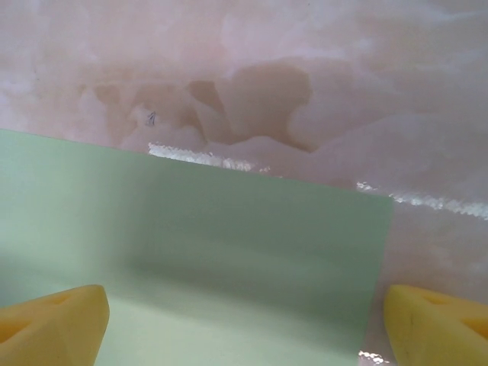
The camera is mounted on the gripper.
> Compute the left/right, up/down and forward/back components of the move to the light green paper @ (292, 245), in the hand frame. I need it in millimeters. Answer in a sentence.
It's 15 mm right, 12 mm up and 11 mm forward.
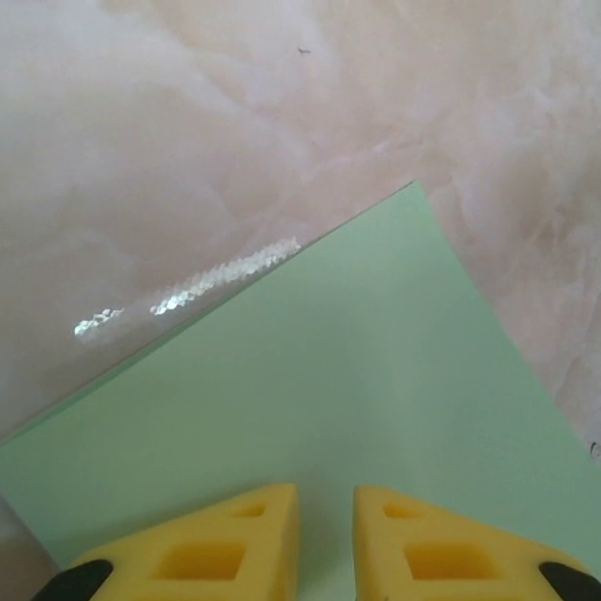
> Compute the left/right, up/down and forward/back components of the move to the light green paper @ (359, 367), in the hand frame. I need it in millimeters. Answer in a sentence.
It's 7 mm right, 17 mm up and 21 mm forward.
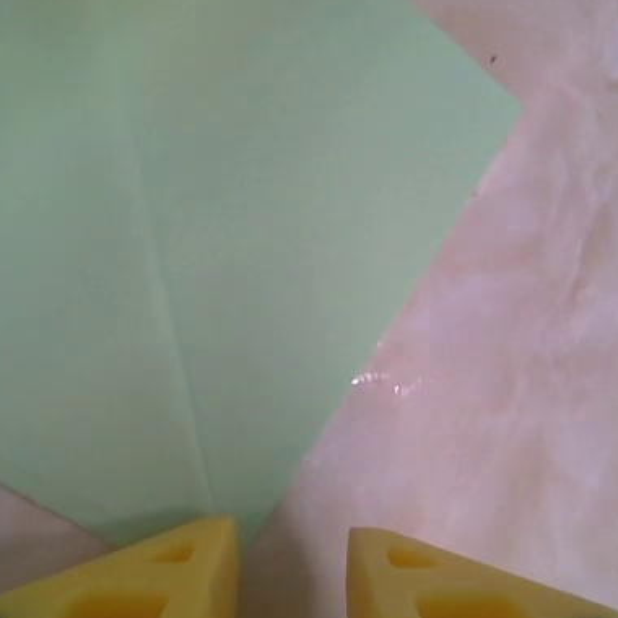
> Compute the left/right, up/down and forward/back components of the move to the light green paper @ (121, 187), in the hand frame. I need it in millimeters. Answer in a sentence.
It's 25 mm left, 49 mm up and 21 mm forward.
